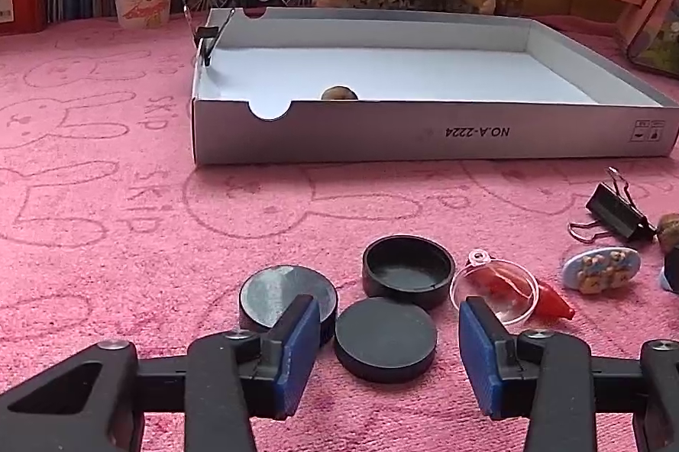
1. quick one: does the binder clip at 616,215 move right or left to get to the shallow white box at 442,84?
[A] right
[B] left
B
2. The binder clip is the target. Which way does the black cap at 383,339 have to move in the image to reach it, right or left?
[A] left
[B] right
B
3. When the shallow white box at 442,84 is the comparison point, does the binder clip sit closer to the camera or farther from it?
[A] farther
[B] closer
B
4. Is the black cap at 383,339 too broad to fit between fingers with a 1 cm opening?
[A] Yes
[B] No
A
